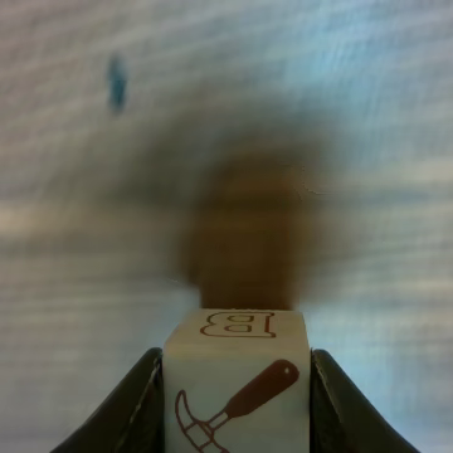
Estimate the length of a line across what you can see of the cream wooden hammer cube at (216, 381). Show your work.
Physical size: about 2.9 cm
Edges: (164, 381), (308, 381)
Size in pixels = 308 - 164 = 144 px
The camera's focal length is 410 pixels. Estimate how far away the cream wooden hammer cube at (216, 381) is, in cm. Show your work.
Depth = focal length * physical size / size in pixels = 410 * 2.9 / 144 = 8.3 cm
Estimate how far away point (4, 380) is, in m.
0.13
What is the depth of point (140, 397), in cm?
7.0
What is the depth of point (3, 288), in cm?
12.5
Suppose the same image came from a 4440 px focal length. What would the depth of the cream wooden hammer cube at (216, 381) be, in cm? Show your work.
Depth = focal length * physical size / size in pixels = 4440 * 2.9 / 144 = 89.4 cm
